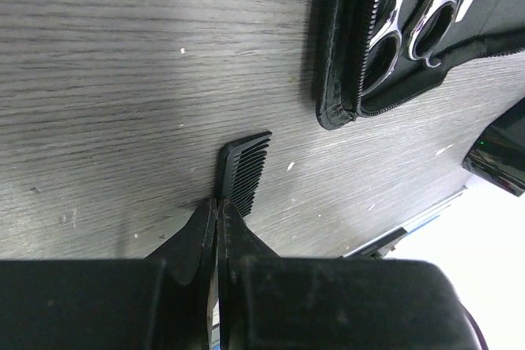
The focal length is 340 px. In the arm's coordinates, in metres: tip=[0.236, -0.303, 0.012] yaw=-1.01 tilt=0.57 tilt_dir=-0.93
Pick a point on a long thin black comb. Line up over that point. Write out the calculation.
Long thin black comb: at (241, 159)
Where the gripper would land: (211, 201)
Gap right in the image ≈ 0.013 m
Gap up in the image ≈ 0.024 m
Image right, in the arm's axes = (cos(yaw), sin(yaw)) = (cos(-1.01), sin(-1.01)) = (0.532, -0.847)
Image up, in the arm's axes = (-sin(yaw), cos(yaw)) = (0.847, 0.532)
Move = gap right * image right + gap up * image up = 0.013 * (0.532, -0.847) + 0.024 * (0.847, 0.532) = (0.027, 0.002) m
Target = tip + move = (0.236, -0.303) + (0.027, 0.002) = (0.263, -0.301) m
Distance to move = sqrt(0.027^2 + 0.002^2) = 0.027 m
Already lined up (within 0.02 m)? 0.027 >= 0.02, so no
